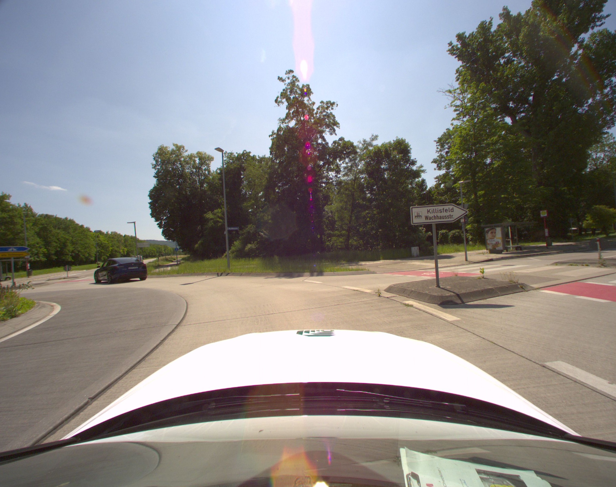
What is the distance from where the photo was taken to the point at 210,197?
1668 inches

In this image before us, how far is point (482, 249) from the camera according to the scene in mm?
23246

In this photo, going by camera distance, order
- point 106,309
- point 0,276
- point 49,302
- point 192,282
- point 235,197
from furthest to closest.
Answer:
point 235,197 > point 0,276 > point 192,282 > point 49,302 > point 106,309

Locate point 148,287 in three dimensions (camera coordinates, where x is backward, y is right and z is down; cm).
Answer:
(-1058, -753, 207)

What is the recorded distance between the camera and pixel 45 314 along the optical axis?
5687 mm

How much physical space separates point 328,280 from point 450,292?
218 inches

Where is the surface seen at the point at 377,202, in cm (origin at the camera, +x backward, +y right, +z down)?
(-2521, 713, -423)

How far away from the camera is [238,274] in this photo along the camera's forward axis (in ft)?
47.9

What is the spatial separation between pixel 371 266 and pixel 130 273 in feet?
49.4

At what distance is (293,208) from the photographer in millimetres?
24523

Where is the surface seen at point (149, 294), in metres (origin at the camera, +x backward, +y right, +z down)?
(-8.17, -5.77, 1.85)

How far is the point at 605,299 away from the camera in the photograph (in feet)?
16.8

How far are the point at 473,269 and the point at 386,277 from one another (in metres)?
4.54

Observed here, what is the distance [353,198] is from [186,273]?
18.9 metres

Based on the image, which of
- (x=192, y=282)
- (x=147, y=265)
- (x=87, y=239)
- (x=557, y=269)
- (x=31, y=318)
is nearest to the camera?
(x=31, y=318)

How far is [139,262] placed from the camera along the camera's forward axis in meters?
14.4

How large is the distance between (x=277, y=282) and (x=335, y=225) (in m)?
23.2

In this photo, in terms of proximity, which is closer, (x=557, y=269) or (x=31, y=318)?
(x=31, y=318)

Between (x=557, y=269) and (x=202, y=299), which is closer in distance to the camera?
(x=202, y=299)

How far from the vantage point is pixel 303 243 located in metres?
25.0

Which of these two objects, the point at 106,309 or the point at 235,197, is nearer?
the point at 106,309

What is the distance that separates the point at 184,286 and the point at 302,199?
1591 cm

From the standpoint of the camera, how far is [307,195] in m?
24.1
